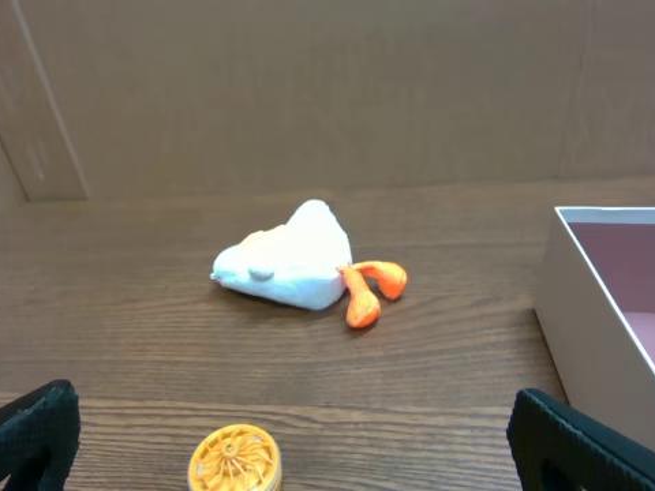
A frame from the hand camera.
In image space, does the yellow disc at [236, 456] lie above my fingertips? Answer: no
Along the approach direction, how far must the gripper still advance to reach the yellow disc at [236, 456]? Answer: roughly 4 in
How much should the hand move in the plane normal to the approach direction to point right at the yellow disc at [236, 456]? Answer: left by 1 in, then down by 6 in
